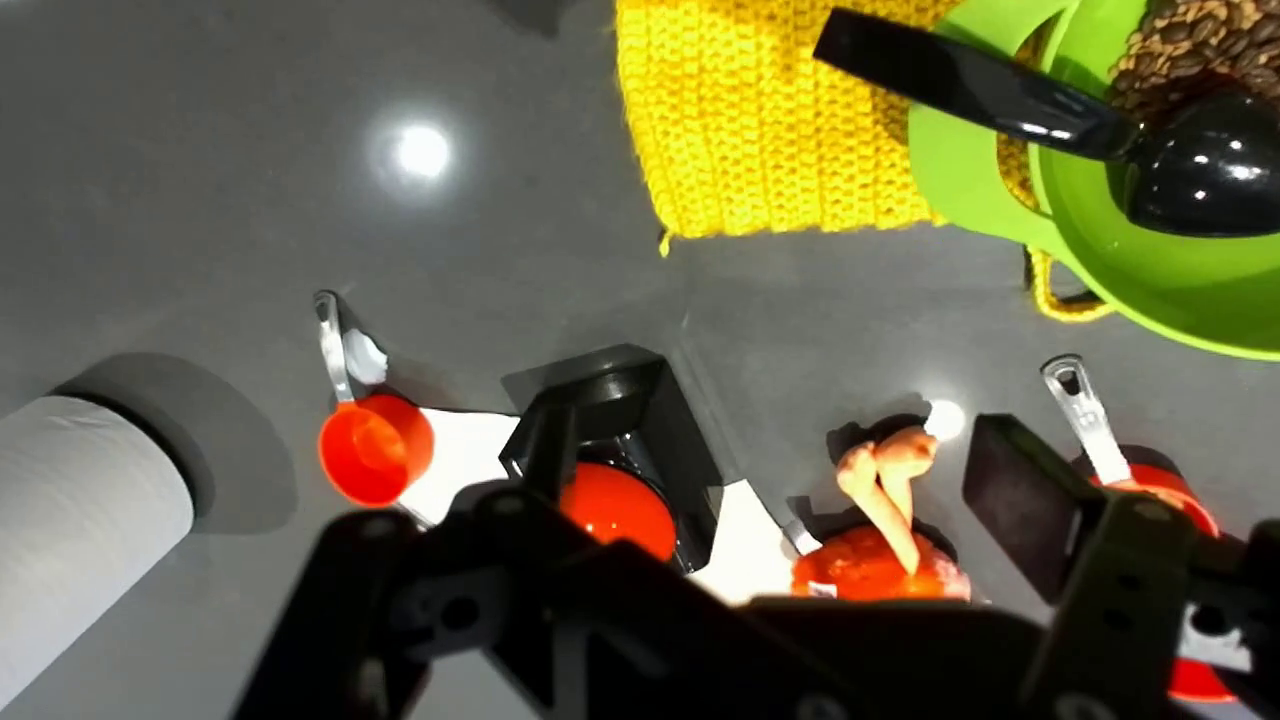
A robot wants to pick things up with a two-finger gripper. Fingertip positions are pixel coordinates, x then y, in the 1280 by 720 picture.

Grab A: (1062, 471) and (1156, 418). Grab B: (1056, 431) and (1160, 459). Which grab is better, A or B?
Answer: A

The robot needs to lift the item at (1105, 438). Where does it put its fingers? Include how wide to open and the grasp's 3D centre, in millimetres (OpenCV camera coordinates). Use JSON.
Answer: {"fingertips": [[1071, 455], [1135, 422]], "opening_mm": 36, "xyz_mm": [249, 42, 397]}

